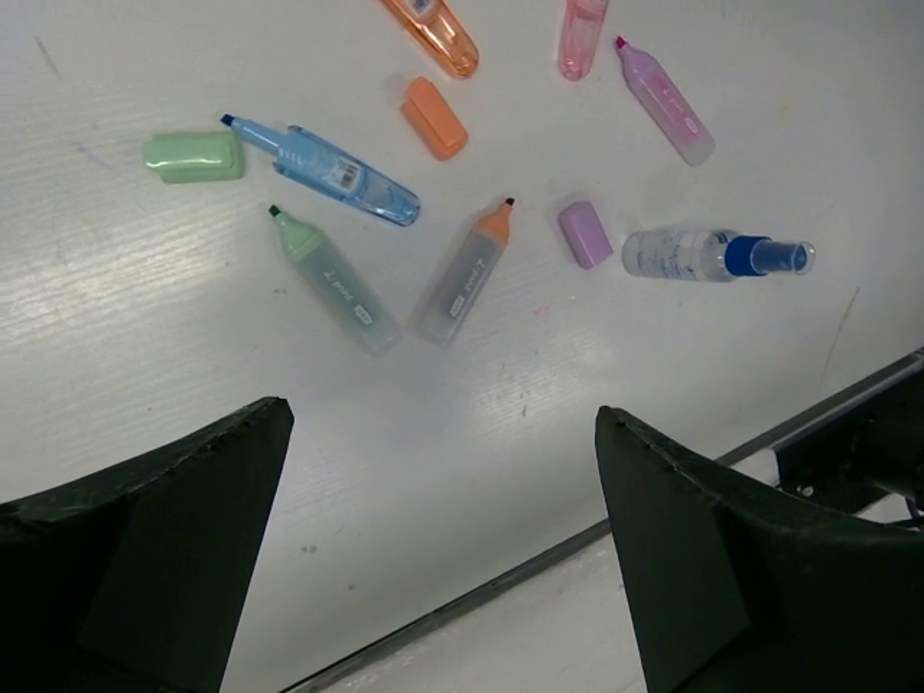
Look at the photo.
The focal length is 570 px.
In which lateral direction, left or right, does the purple block sit relative to the gripper?
=> right
Could you work out how far sideways the hand must move to line up with the orange-tipped marker at (464, 272)?
=> right 0.6 centimetres
Report the distance the bottle lies ahead of the fingertips along the gripper's heading.
=> 16.5 centimetres
Relative to where the hand is now, is the bottle left or right?
=> right
I need to center on the blue marker at (325, 158). Shift left or right?
=> left
how far is the green marker at (335, 282) off the gripper centerline, left or right?
=> left 6.6 centimetres
how much further forward from the jaw tips to the orange-tipped marker at (464, 272)
=> 17.6 centimetres
